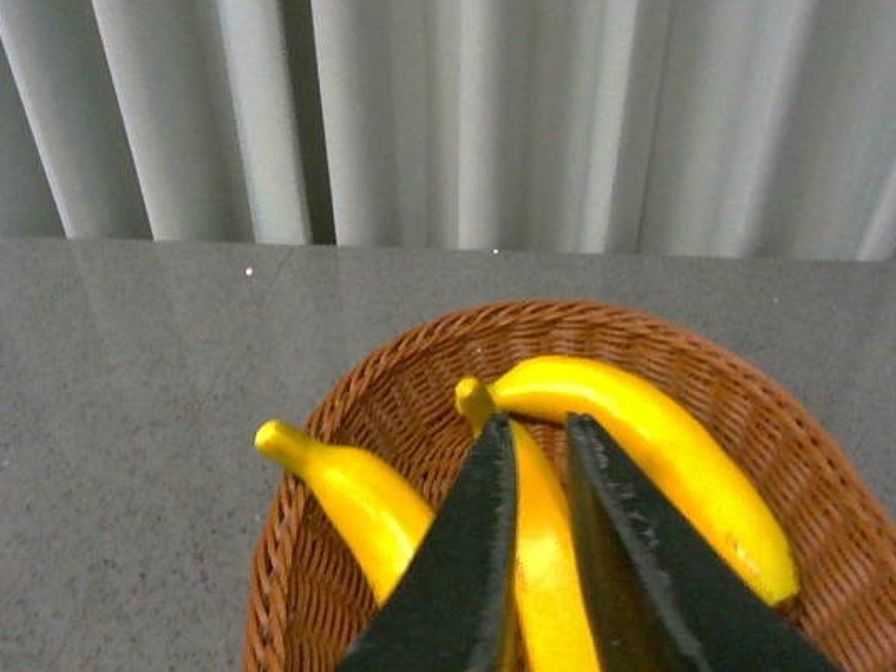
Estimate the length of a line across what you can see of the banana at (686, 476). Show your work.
Physical size ≈ 16.2 cm
Opposite edges: (527, 361), (791, 553)
Size in the image = √((791 − 527)² + (553 − 361)²) = 326 px
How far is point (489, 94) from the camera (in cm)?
53.9
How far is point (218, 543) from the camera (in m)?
0.336
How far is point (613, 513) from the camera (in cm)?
7.4
